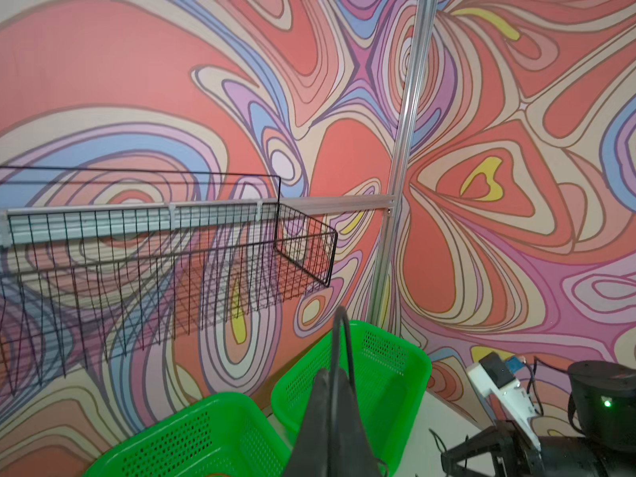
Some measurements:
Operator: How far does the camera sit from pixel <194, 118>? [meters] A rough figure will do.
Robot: 0.41m
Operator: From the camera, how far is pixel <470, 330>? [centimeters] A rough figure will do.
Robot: 67cm
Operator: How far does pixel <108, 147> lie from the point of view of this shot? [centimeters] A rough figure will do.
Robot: 35cm
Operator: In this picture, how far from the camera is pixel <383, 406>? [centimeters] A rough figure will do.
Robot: 65cm
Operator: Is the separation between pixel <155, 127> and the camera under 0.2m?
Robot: Nope
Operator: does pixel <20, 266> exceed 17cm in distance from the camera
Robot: Yep
